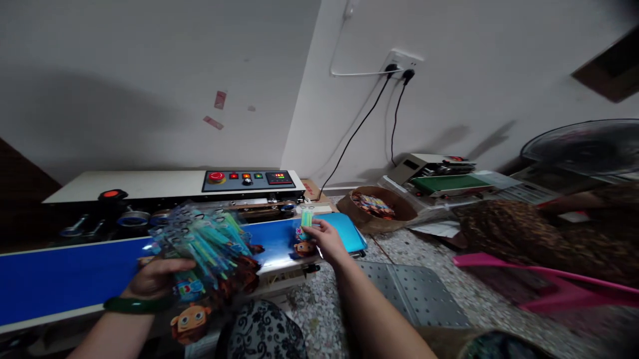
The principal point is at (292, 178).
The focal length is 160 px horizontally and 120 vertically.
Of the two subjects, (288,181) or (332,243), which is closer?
(332,243)

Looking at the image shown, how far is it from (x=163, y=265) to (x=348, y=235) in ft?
1.382

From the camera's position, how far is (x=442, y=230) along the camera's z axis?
101.9 centimetres

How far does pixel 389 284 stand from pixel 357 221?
37.8 cm

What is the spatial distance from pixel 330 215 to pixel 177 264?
0.435 meters

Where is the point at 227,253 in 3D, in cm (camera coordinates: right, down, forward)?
(-9.2, 14.1, 22.2)

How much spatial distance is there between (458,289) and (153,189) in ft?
4.798

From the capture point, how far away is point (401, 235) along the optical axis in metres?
1.062

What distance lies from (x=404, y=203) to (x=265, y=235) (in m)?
0.997

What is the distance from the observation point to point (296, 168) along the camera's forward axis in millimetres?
922

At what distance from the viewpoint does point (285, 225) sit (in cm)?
43.8

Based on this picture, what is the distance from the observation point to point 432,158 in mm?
985

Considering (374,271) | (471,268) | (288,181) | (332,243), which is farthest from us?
(471,268)

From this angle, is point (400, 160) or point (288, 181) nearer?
point (288, 181)

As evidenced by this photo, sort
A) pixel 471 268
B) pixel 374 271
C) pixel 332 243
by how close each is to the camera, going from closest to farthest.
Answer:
pixel 332 243 → pixel 374 271 → pixel 471 268

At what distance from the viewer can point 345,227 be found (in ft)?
1.585

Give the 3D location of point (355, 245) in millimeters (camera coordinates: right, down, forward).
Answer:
(173, 245, 431)

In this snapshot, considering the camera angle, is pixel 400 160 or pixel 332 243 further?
pixel 400 160

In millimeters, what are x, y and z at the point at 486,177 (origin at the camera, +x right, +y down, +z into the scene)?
(1325, -7, 1073)

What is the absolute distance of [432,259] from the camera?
0.948 m

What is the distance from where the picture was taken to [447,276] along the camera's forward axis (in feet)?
2.855

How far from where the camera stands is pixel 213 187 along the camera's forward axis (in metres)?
0.415

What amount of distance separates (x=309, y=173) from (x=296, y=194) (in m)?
0.505
